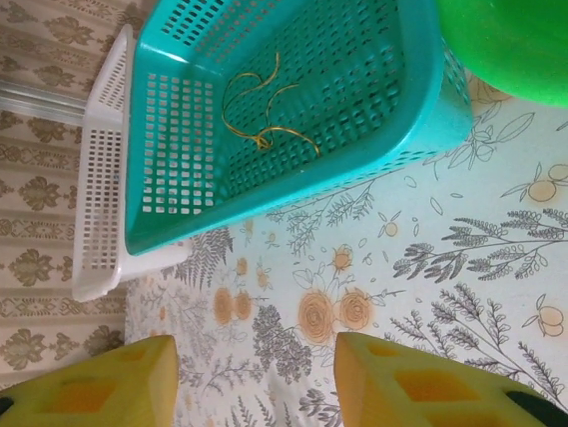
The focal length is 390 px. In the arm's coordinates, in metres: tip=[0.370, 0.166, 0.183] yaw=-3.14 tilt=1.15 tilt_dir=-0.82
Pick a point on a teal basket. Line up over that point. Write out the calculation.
Teal basket: pixel (380, 100)
Spot straight below the gripper: (553, 333)
Gap right in the picture ≈ -0.069 m
Gap up in the picture ≈ 0.157 m
Picture right, in the arm's axes = (cos(yaw), sin(yaw)) = (cos(-3.14), sin(-3.14)) = (-1.000, -0.002)
Picture up, in the arm's axes = (-sin(yaw), cos(yaw)) = (0.002, -1.000)
Move = gap right · picture right + gap up · picture up = -0.069 · (-1.000, -0.002) + 0.157 · (0.002, -1.000) = (0.069, -0.157) m
New position = tip + move = (0.370, 0.166) + (0.069, -0.157) = (0.439, 0.009) m
Length of the move = √(0.069² + (-0.157)²) = 0.171 m
Lined up already (within 0.02 m)? 0.171 ≥ 0.02, so no
